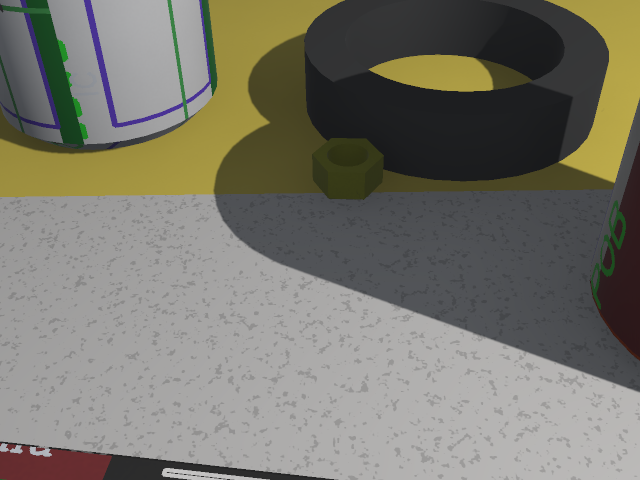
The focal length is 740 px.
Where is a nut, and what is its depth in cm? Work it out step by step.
Pixel: (344, 177)
Edge pixels: (312, 169), (382, 169)
Apparent span = 382 - 312 = 70 px
Real span ≈ 2.2 cm
Depth = focal length * real span / apparent span = 740 * 2.2 / 70 = 23.3 cm
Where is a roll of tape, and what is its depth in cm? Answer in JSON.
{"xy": [456, 119], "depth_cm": 22.0}
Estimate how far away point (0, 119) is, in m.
0.27
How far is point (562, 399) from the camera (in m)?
0.17
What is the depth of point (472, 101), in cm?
22.5
